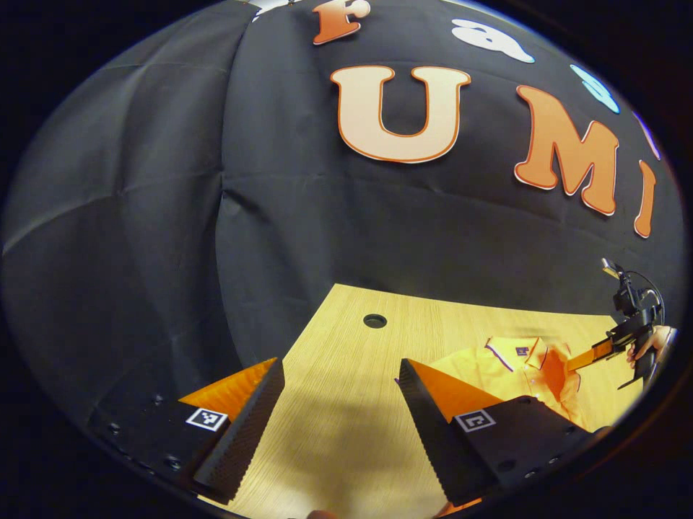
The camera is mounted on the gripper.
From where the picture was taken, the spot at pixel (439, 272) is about 22.4 in away.
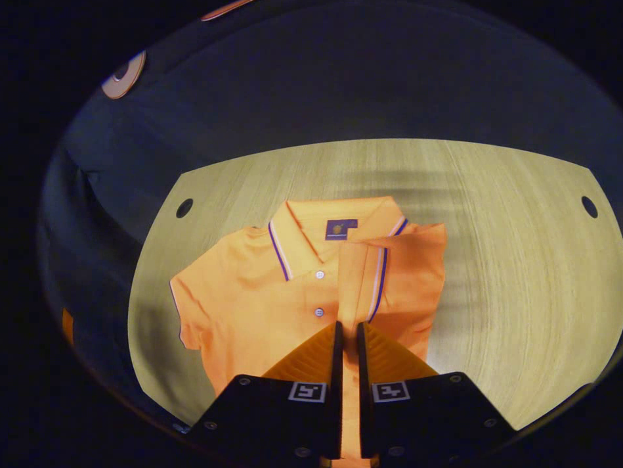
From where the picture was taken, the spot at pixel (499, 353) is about 5.0 in away.
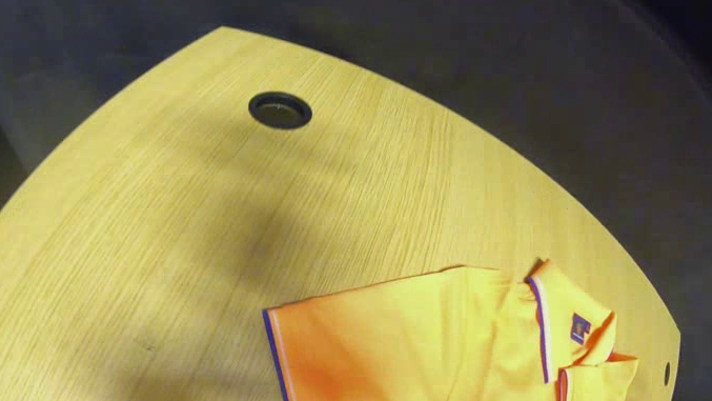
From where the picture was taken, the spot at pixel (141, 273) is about 6.5 in away.
